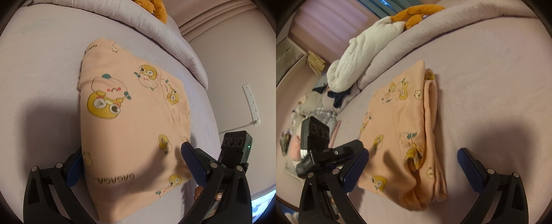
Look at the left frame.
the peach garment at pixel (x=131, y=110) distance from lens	10.8 cm
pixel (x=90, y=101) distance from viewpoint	8.6 cm
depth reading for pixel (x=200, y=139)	26.9 cm
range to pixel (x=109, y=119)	8.8 cm
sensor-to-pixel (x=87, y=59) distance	10.6 cm
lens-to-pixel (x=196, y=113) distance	30.9 cm
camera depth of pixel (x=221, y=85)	78.3 cm
